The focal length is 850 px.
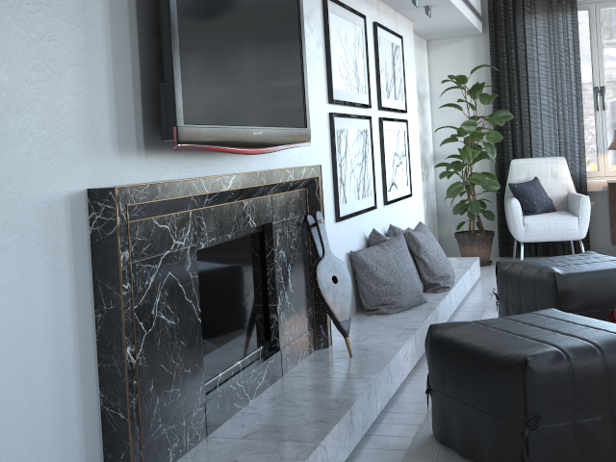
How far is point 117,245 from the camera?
2026 millimetres

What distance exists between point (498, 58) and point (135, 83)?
5307mm

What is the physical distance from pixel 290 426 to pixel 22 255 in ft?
3.69

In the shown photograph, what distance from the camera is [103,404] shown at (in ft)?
6.83

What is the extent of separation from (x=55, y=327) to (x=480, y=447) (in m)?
1.34

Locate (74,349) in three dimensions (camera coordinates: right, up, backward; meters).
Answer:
(-0.54, -0.27, -1.98)

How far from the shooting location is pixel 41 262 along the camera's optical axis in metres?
1.87

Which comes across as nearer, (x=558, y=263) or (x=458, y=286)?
(x=558, y=263)

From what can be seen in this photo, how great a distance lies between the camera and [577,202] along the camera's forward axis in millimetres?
6394

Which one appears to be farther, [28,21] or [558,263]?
[558,263]

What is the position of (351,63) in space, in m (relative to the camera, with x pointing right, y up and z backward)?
(0.23, 0.87, -4.39)

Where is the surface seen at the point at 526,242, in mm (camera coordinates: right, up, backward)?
(1643, -79, -6454)

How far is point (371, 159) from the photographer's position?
15.5 ft

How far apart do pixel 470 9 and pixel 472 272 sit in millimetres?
2018

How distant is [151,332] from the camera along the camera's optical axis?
226 cm

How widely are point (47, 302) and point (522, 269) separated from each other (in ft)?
9.04

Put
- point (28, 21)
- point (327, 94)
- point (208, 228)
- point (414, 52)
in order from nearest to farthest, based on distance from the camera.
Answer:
point (28, 21) < point (208, 228) < point (327, 94) < point (414, 52)

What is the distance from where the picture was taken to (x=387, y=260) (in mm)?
4338

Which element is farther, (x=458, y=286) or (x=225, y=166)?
(x=458, y=286)

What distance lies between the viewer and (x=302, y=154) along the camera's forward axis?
11.9ft

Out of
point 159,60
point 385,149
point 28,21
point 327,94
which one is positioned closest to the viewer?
point 28,21

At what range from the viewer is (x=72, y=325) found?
1978 millimetres

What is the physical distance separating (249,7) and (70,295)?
1233mm
